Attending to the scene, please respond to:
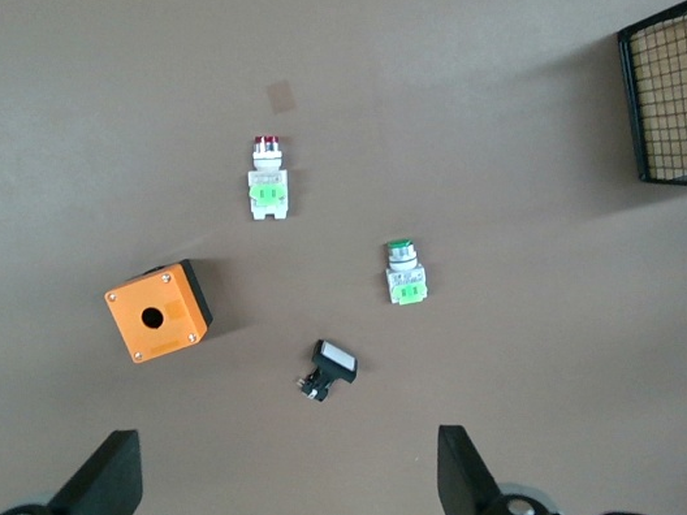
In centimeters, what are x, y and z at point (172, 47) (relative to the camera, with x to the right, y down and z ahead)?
(-17.2, -21.1, 49.4)

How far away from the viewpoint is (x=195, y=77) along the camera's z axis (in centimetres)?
50.1

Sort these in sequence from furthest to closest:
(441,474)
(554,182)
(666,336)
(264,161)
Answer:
(666,336) > (554,182) > (264,161) > (441,474)

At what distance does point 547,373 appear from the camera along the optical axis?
581 mm

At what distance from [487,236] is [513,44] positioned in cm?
19.6

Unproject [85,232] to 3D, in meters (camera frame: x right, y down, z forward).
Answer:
(-0.277, -0.027, 0.527)

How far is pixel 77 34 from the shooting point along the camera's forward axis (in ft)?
1.599

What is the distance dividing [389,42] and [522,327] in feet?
1.105

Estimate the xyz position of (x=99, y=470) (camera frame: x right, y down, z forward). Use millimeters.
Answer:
(-61, 53, 123)

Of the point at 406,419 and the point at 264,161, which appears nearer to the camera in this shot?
the point at 264,161

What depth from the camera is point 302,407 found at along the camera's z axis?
0.578 metres

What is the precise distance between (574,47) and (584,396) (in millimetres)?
382

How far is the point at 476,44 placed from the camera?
1.663ft

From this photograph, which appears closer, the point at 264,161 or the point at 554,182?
the point at 264,161

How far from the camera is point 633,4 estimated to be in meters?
0.506

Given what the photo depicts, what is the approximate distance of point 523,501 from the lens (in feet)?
0.356

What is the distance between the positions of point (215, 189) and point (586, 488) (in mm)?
555

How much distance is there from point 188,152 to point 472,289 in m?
0.338

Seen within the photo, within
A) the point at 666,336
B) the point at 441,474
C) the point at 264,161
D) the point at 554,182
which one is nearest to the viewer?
the point at 441,474

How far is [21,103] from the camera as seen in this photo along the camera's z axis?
0.498m

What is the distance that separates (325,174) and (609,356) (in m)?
0.380

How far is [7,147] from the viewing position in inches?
19.91

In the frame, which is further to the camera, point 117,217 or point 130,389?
point 130,389
